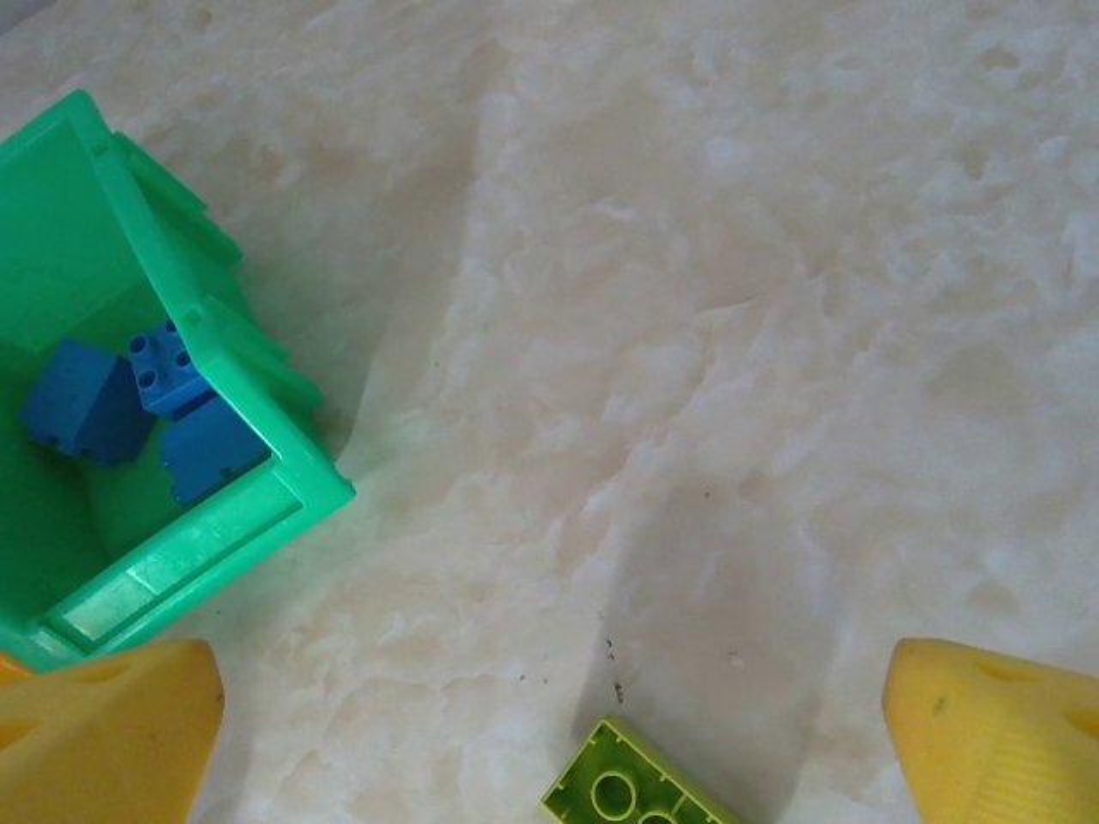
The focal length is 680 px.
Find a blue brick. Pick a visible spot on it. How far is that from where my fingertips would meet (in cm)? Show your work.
Where the fingertips would meet: pixel (554, 674), depth ≈ 9.3 cm
Blue brick: pixel (174, 387), depth ≈ 24.9 cm
Forward = object depth − fingertip depth = 24.9 − 9.3 = 15.6 cm
Right of the fingertips ≈ -14.0 cm
Down from the fingertips ≈ -4.7 cm
Total distance = √(forward² + right² + down²) = √(15.6² + (-14.0)² + (-4.7)²) = 21.5 cm
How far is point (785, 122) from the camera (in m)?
0.274
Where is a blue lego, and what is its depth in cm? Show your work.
Location: (81, 411)
Edge pixels: (70, 455), (114, 356)
Size in pixels = √((114 − 70)² + (455 − 356)²) = 108 px
Real size ≈ 4.2 cm
Distance = focal length × real size ÷ size in pixels = 680 × 4.2 ÷ 108 = 26.4 cm
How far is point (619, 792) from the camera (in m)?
0.201
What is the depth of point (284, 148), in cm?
32.9
